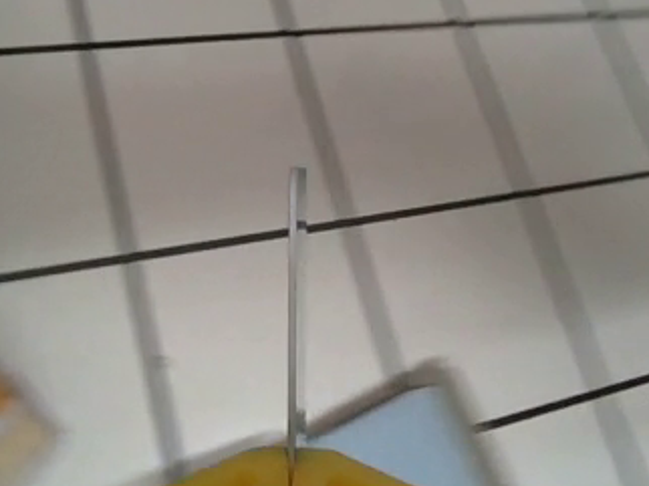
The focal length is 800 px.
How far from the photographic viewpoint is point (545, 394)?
36.7cm

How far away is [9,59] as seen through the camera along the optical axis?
32.8 centimetres

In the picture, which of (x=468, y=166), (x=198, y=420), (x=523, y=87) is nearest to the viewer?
(x=198, y=420)

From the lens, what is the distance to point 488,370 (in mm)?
361

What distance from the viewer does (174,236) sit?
1.080ft

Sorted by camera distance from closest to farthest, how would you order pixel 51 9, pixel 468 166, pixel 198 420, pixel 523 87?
pixel 198 420
pixel 51 9
pixel 468 166
pixel 523 87

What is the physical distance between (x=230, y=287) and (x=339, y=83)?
0.119 m

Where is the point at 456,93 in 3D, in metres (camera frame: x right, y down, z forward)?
(0.067, -0.077, 0.409)

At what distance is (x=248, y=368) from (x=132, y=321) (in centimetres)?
5.0

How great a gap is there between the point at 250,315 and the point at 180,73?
4.53 inches

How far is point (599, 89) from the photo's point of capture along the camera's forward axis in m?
0.446

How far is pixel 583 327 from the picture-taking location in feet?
1.270

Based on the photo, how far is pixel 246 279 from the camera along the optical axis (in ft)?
1.097

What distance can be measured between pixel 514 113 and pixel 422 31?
65mm

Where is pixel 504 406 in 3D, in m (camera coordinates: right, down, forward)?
(0.078, 0.071, 0.358)

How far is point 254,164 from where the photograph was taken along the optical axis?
35.4 cm

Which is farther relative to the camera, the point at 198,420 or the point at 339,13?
the point at 339,13

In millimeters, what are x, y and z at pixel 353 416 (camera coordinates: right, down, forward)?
(12, 70, 331)

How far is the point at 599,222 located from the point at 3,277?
287 millimetres

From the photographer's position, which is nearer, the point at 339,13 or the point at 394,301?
the point at 394,301

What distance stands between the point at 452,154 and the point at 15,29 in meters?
0.212

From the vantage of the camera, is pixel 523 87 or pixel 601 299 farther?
pixel 523 87

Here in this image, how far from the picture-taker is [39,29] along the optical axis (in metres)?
0.338
